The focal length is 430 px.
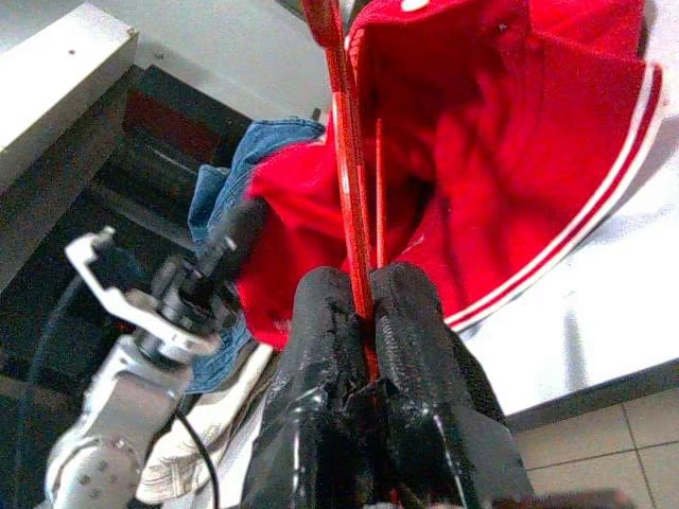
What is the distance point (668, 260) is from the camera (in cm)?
15.5

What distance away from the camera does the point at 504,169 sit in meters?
0.23

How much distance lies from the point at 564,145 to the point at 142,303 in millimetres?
269

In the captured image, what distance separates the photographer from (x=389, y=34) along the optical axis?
8.61 inches

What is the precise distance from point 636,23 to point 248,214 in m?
0.24

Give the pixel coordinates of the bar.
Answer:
(355,212)

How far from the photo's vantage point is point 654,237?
163mm

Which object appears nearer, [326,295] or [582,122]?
[326,295]

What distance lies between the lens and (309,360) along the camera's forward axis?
0.214 feet

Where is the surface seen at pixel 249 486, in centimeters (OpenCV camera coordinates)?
(-1.2, 3.2, 5.7)

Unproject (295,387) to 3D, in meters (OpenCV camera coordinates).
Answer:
(-0.006, 0.020, 0.062)

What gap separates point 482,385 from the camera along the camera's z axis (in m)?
0.06

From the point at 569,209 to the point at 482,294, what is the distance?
59 millimetres

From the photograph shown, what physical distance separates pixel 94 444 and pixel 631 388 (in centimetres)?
30.0

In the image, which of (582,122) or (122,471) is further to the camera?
(122,471)

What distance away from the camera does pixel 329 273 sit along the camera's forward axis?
91 mm

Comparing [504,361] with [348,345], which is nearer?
[348,345]

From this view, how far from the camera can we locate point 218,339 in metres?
0.32
